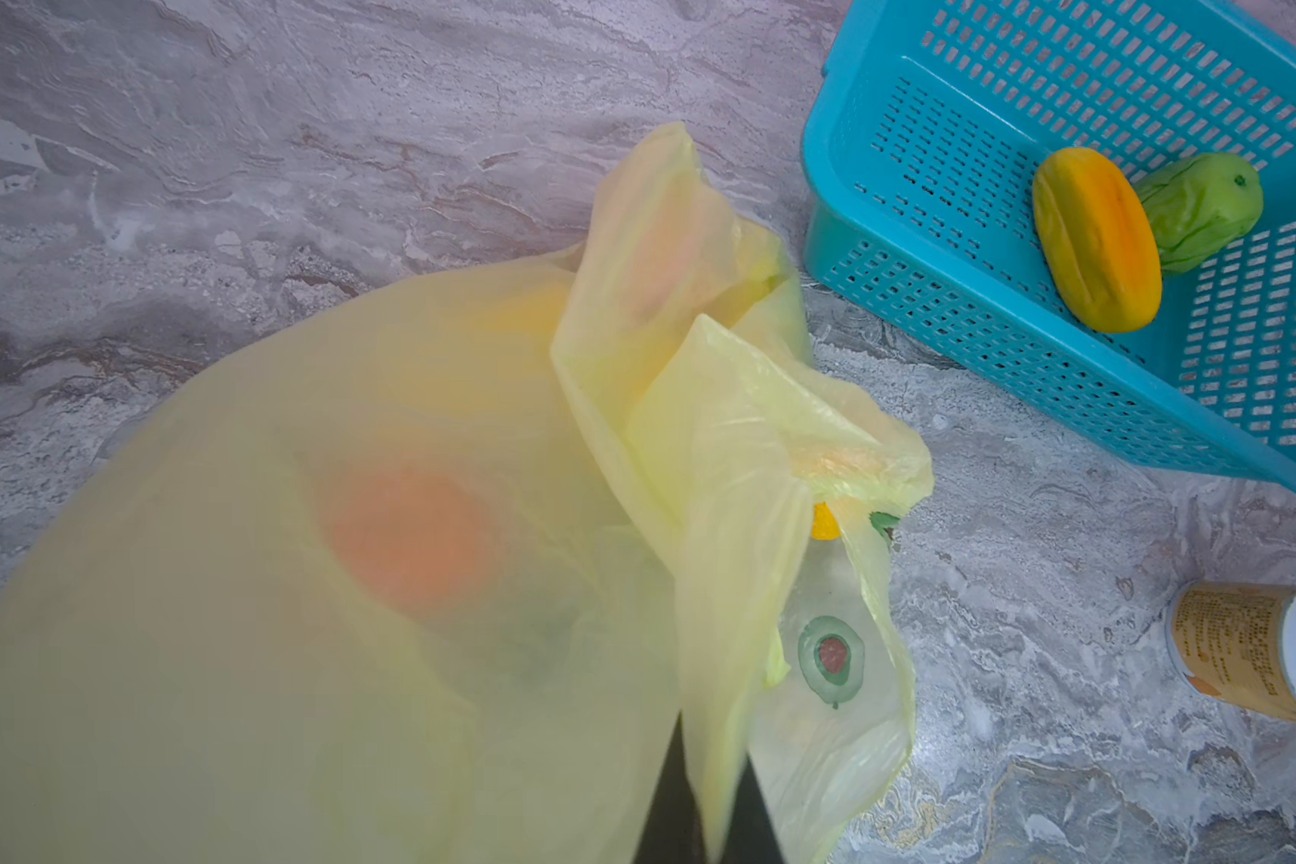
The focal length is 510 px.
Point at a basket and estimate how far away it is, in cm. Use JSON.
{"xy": [1256, 381], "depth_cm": 33.0}
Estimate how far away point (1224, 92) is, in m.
0.33
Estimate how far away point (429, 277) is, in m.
0.29
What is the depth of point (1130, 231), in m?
0.34
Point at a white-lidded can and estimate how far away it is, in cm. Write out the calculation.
Position in the image: (1276, 649)
Edge pixels: (1261, 712), (1287, 586)
Apparent size = √((1287 − 1261)² + (712 − 586)²) = 129 px
Physical size ≈ 7.2 cm
Distance = focal length × physical size ÷ apparent size = 510 × 7.2 ÷ 129 = 28.5 cm
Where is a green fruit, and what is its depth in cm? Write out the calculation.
Position in the image: (1201, 199)
Edge pixels: (1188, 158), (1219, 249)
Apparent size = √((1219 − 1188)² + (249 − 158)²) = 96 px
Physical size ≈ 6.0 cm
Distance = focal length × physical size ÷ apparent size = 510 × 6.0 ÷ 96 = 31.9 cm
